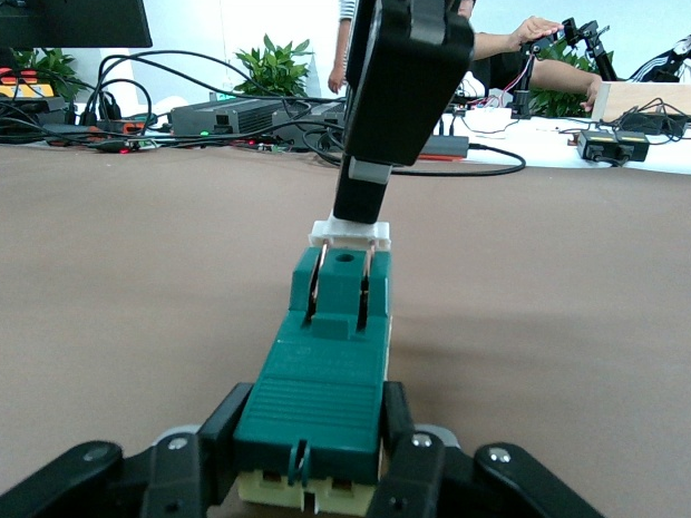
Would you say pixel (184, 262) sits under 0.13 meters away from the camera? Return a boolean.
false

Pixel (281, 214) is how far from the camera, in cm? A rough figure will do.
39 centimeters

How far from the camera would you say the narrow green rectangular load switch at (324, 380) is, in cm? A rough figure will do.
15 centimeters

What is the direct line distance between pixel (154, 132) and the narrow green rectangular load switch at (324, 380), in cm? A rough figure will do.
86 centimeters

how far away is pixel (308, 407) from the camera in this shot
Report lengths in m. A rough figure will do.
0.14 meters

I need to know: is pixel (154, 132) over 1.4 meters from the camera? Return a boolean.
false

